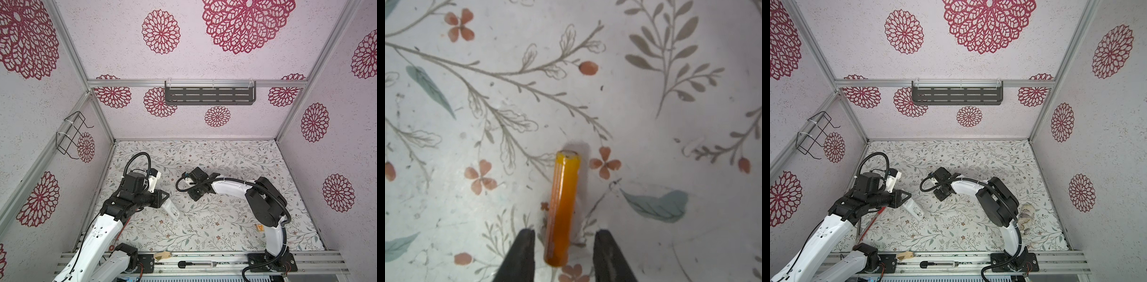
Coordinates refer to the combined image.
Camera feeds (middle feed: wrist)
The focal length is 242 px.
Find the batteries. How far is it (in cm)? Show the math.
Location: (562, 206)
Endpoints: (553, 266), (569, 151)
Span in the image = √((569 - 553)² + (266 - 151)²) = 116 px
Real span ≈ 4.4 cm
Depth = focal length · real span / span in the image = 242 · 4.4 / 116 = 9.2 cm
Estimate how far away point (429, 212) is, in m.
0.109
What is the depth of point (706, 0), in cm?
9.9
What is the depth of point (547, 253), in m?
0.098
